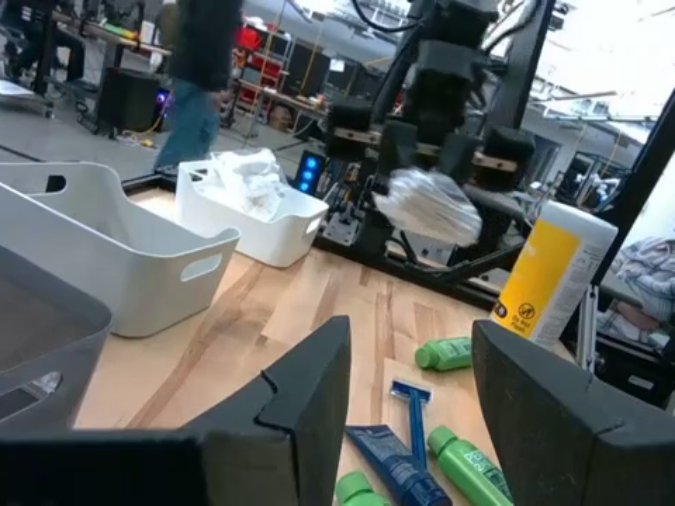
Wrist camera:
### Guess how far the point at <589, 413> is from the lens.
6.0 centimetres

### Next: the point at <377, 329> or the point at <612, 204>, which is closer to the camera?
The point at <377, 329>

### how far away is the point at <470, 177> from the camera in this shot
38.9 centimetres

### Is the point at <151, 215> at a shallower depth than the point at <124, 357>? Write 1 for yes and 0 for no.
0

